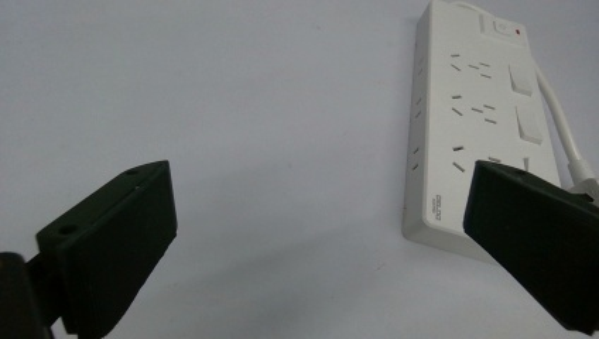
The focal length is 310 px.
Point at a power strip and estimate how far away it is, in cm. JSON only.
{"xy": [476, 115], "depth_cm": 20.3}
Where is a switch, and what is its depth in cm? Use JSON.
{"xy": [520, 81], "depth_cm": 22.3}
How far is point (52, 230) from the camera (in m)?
0.057
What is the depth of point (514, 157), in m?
0.189
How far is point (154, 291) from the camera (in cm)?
15.0
